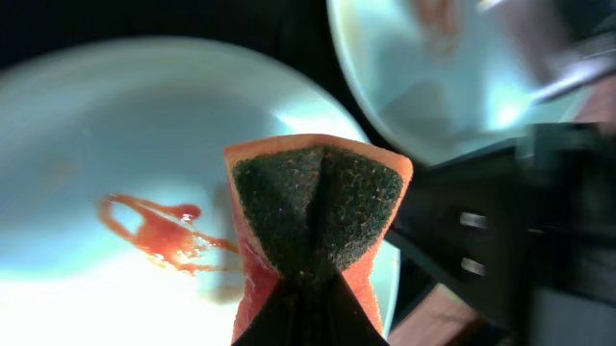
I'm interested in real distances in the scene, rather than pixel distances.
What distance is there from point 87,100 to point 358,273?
112 millimetres

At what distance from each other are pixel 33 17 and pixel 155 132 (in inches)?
1.99

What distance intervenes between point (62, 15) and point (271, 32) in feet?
0.247

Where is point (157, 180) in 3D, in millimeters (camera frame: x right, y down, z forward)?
(-63, 3, 129)

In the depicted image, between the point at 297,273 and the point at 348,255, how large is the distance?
0.013 meters

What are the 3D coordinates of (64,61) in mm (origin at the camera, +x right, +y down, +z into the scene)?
(-86, -39, 107)

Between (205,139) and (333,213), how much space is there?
0.265 ft

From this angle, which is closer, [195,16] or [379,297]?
[195,16]

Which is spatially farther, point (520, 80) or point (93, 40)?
point (520, 80)

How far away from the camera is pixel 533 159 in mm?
112

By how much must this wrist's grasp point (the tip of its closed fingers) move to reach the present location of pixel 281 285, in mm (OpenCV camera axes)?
(-6, -5, -16)

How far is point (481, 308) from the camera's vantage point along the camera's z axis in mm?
123

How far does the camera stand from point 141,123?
0.402 ft

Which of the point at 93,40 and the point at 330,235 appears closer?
the point at 330,235

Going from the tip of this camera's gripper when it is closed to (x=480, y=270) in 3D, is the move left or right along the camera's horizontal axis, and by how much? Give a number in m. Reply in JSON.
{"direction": "right", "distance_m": 0.069}

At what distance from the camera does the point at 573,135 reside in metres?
0.119

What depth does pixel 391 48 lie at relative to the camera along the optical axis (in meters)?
0.158

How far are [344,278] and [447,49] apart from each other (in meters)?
0.152

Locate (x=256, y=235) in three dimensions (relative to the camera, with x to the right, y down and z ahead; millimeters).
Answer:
(-13, 15, 77)

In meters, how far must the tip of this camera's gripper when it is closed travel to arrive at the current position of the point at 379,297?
0.086

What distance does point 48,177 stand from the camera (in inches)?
4.38

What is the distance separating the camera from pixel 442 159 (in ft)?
0.561

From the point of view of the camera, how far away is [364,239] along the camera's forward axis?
80 millimetres

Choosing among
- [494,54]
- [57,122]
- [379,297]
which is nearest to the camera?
[57,122]

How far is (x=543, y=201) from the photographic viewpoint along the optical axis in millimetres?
107

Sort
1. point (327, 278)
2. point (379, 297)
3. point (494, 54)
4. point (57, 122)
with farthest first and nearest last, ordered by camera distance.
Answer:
point (494, 54)
point (379, 297)
point (57, 122)
point (327, 278)

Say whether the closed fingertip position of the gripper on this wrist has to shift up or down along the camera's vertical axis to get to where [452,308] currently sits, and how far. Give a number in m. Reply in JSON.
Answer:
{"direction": "down", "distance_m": 0.074}
